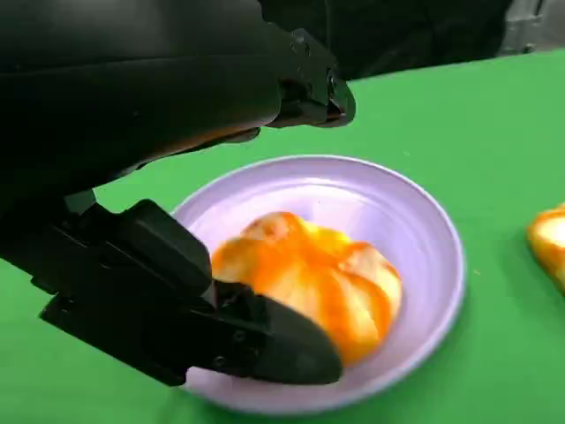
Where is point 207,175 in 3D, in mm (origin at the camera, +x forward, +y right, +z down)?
(348, -80, -38)

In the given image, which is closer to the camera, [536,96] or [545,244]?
[545,244]

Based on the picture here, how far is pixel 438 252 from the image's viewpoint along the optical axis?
0.209 m

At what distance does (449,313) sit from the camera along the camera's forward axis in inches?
6.76

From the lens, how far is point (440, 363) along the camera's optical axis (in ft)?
0.562

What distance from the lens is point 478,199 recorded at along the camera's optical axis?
10.14 inches

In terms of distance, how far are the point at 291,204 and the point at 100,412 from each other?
181 millimetres

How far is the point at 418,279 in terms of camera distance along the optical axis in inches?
8.03

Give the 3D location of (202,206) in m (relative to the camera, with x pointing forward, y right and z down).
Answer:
(0.277, -0.067, -0.006)

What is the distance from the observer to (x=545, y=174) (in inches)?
10.51

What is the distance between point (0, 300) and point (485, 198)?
37.1 centimetres

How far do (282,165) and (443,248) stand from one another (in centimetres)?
15.1

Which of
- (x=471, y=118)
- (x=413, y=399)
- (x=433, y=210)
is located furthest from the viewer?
(x=471, y=118)

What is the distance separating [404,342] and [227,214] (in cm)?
16.6

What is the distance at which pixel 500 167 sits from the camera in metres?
0.282

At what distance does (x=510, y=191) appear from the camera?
0.258m

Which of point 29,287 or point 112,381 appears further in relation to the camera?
point 29,287
